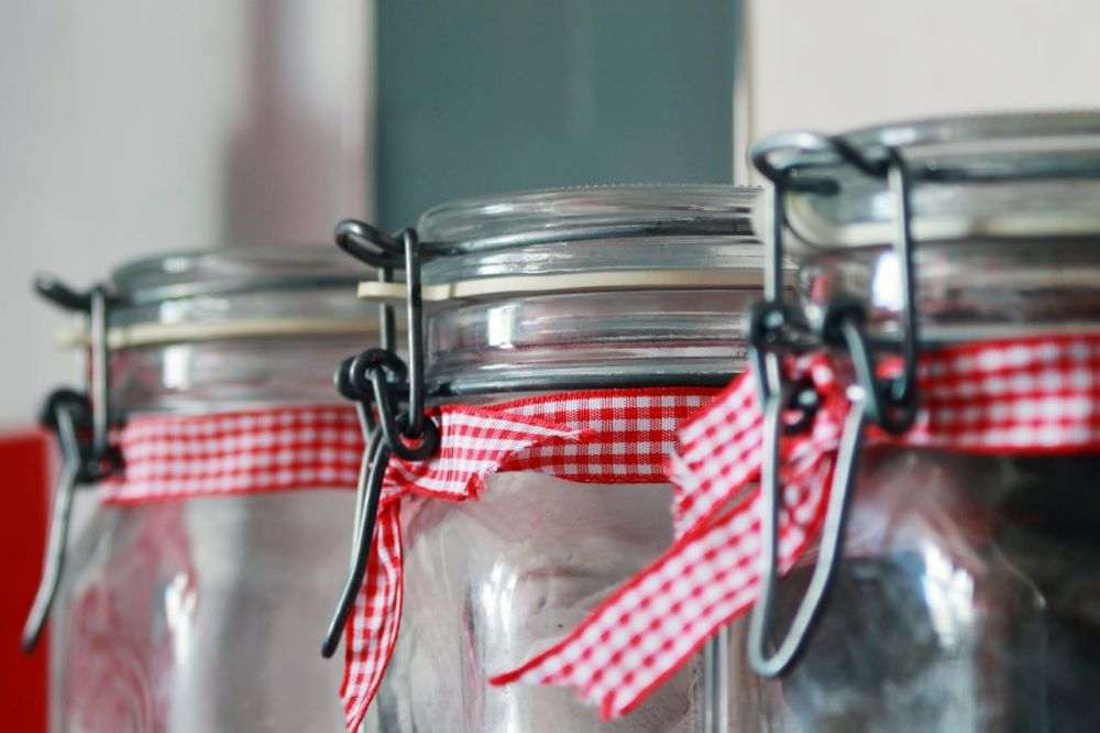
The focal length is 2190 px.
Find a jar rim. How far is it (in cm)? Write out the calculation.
Pixel: (585, 217)
Edge pixels: (417, 227), (750, 204)
Size in the image = √((750 − 417)² + (227 − 204)²) = 334 px
Physical size ≈ 8.4 cm
Distance = focal length × physical size / size in the image = 2190 × 8.4 / 334 = 55.1 cm
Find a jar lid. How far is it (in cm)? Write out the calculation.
Pixel: (587, 241)
Edge pixels: (360, 287), (749, 231)
Size in the image = √((749 − 360)² + (287 − 231)²) = 393 px
Physical size ≈ 10.0 cm
Distance = focal length × physical size / size in the image = 2190 × 10.0 / 393 = 55.7 cm
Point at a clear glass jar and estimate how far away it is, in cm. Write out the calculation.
Pixel: (538, 516)
Edge pixels: (472, 732), (626, 190)
Size in the image = √((626 − 472)² + (732 − 190)²) = 563 px
Physical size ≈ 14.5 cm
Distance = focal length × physical size / size in the image = 2190 × 14.5 / 563 = 56.4 cm
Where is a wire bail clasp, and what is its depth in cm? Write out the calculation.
Pixel: (860, 397)
Edge pixels: (777, 675), (843, 142)
Size in the image = √((843 − 777)² + (675 − 142)²) = 537 px
Physical size ≈ 11.3 cm
Distance = focal length × physical size / size in the image = 2190 × 11.3 / 537 = 46.1 cm
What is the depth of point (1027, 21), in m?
0.706
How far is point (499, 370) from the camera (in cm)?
56.7
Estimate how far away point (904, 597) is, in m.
0.478
